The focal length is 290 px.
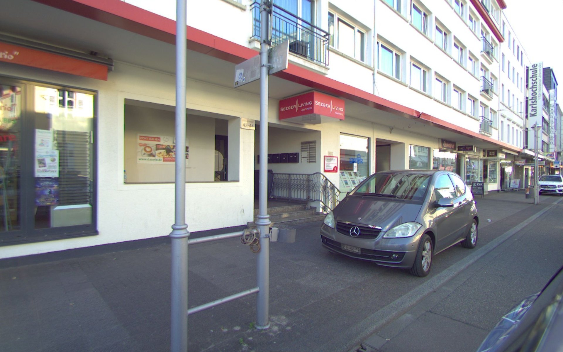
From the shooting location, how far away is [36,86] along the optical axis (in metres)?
4.48

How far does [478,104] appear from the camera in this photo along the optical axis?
21.2 meters

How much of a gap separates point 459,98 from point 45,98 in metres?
21.6

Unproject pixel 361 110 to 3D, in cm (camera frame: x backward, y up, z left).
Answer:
(-937, 192, -270)

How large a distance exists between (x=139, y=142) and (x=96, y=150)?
7.80ft

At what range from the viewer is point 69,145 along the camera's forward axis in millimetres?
4894

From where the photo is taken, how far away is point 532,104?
34.8 m

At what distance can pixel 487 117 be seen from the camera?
2317 cm

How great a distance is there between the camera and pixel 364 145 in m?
11.3

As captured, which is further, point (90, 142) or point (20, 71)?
point (90, 142)

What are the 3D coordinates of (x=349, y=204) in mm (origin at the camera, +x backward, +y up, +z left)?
(-5018, -532, -1244)

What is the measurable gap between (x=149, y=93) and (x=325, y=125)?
5.30 metres

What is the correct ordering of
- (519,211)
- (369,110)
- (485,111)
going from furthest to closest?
(485,111)
(519,211)
(369,110)

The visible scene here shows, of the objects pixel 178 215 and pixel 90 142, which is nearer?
pixel 90 142

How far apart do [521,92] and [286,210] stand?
36337 millimetres

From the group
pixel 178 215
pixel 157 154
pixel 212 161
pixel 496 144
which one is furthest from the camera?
pixel 496 144

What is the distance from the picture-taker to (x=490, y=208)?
12653 mm

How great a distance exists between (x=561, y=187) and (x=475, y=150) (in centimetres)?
972

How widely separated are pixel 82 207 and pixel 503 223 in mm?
11076

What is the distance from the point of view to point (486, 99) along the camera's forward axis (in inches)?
865

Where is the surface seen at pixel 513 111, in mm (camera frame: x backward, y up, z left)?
(-29123, 5895, -23616)

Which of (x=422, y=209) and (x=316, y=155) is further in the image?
(x=316, y=155)

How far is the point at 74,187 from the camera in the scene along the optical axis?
16.2 ft
